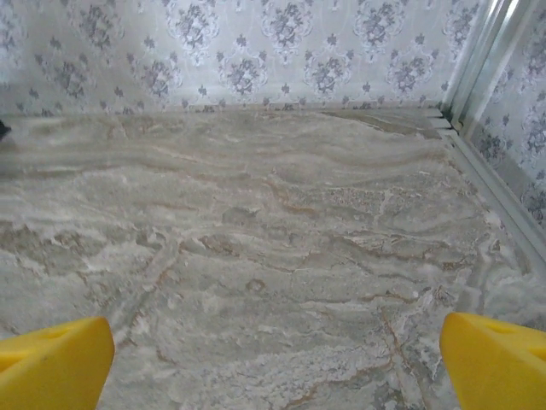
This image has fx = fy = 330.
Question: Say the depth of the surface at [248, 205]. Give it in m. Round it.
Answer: 0.32 metres

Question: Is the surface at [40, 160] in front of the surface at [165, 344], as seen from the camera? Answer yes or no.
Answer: no

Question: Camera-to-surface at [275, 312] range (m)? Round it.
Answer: 0.25 metres

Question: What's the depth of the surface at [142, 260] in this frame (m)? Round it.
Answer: 0.28 metres

